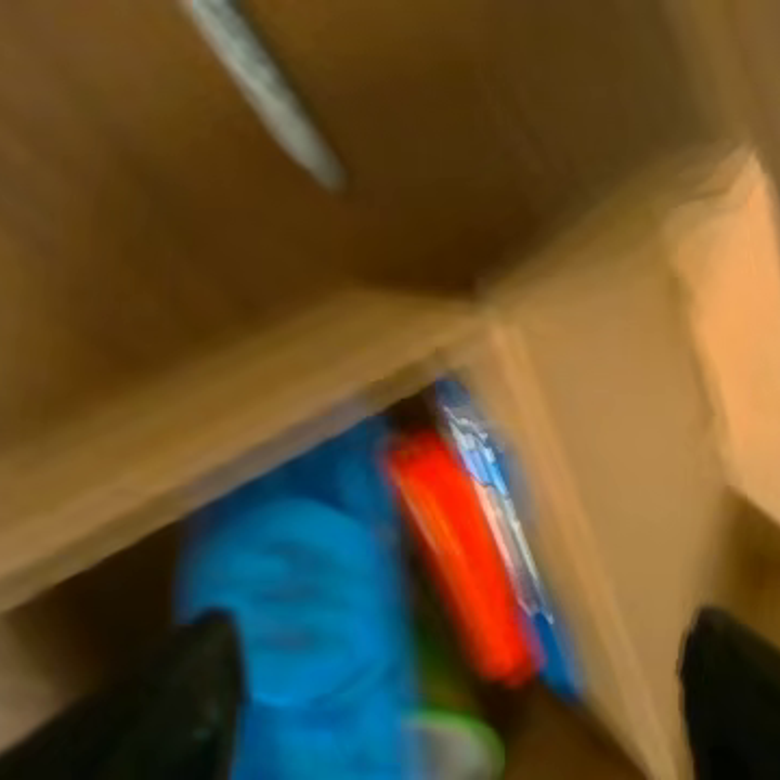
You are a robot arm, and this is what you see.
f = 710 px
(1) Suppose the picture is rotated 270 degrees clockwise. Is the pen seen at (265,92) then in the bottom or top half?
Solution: Bottom
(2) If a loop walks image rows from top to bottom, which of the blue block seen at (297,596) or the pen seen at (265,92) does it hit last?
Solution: The blue block
